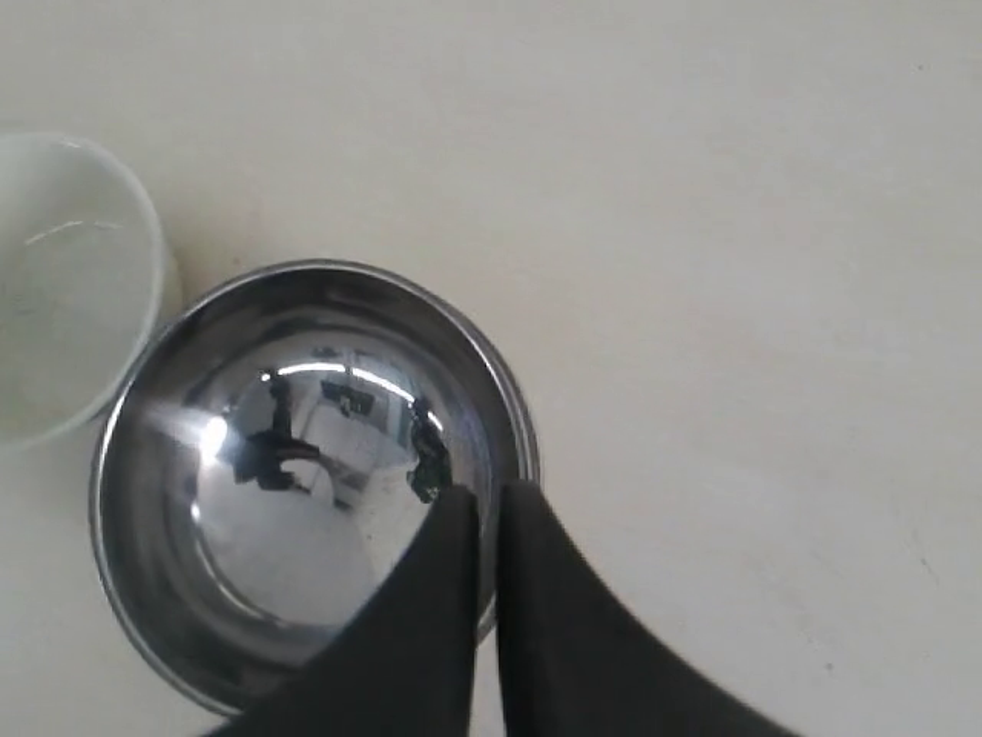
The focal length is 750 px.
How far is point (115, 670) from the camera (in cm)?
30.2
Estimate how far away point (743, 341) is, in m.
0.28
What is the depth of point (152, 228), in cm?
31.1
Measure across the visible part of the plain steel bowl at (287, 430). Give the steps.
Physical size: about 13.3 cm
Edges: (94, 540), (523, 402)
Size in pixels = sqrt((523 - 94)^2 + (540 - 402)^2) = 451 px
